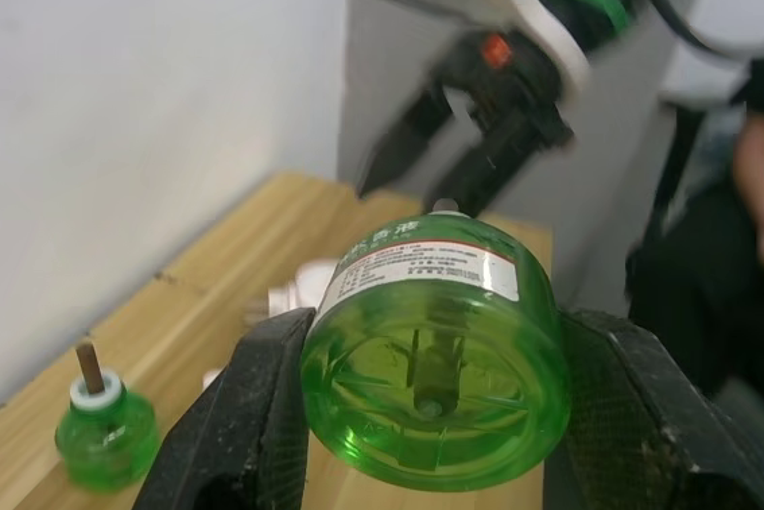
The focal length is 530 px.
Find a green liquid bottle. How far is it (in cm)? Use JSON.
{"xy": [434, 369], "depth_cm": 8.4}
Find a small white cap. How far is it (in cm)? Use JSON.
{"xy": [86, 402], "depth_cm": 22.5}
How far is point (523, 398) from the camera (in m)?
0.084
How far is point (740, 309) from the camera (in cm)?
89.7
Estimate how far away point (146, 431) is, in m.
0.244
